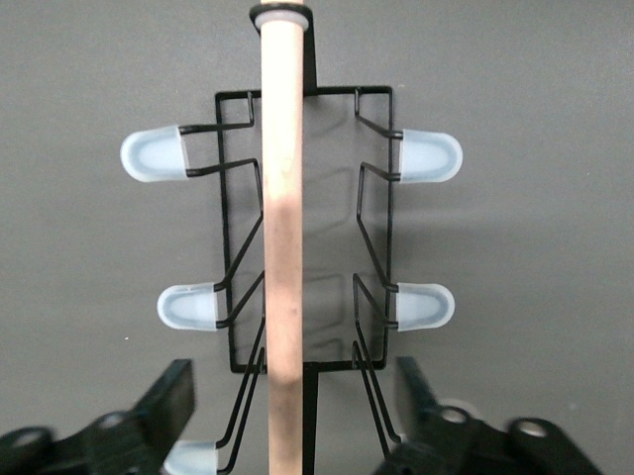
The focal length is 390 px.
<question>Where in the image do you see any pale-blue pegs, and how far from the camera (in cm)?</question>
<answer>x=152, y=156, 14 cm</answer>
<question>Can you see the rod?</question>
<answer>yes</answer>
